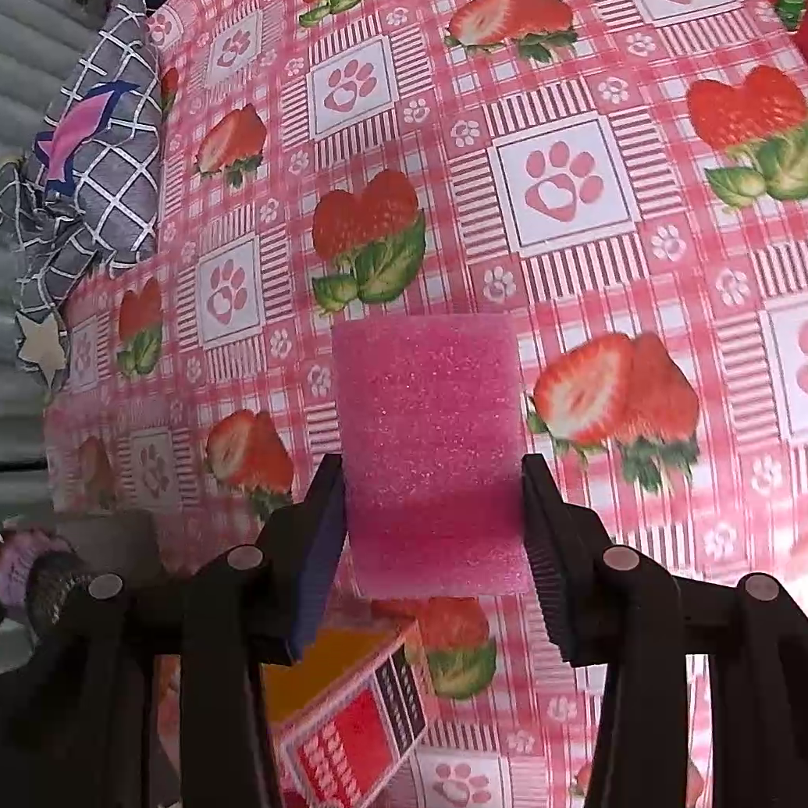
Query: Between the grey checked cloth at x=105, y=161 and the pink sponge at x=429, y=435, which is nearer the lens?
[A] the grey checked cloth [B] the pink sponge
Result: B
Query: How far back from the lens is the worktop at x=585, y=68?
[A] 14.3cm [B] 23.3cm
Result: B
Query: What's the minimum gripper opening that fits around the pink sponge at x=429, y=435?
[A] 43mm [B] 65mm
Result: A
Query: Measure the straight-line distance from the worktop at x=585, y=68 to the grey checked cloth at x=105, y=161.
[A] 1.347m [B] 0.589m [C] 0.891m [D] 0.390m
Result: D
